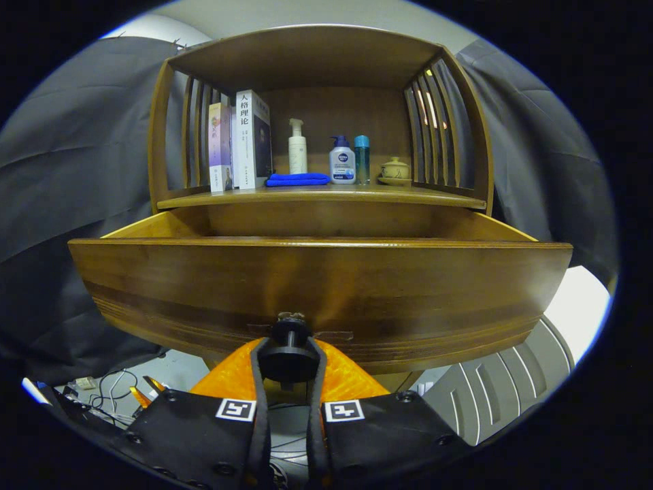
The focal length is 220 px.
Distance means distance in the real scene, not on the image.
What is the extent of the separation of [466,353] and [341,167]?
0.476 metres

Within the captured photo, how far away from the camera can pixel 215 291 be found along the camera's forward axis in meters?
0.134

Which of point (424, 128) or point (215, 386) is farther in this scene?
point (424, 128)

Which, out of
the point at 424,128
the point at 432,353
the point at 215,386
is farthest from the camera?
the point at 424,128

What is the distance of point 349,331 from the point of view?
0.144m

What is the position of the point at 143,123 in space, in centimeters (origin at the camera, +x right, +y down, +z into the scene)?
(-76.7, -64.5, 57.4)

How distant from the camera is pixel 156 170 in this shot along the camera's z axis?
0.279 meters

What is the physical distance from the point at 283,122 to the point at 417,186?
16.48 inches

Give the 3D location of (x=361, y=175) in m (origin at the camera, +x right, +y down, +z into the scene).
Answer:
(0.089, -0.193, 0.513)

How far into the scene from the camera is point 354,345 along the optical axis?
0.149 meters

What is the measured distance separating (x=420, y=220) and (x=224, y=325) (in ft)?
1.231

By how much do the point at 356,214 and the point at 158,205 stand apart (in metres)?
0.348

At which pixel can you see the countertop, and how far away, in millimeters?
(323, 195), 286 millimeters

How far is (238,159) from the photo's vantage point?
0.400 metres

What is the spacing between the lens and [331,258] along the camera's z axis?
0.415 feet

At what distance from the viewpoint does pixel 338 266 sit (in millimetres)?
128

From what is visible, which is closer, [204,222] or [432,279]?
[432,279]

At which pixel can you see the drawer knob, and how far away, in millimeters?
(289,355), 105 millimeters

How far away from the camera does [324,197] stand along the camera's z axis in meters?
0.287
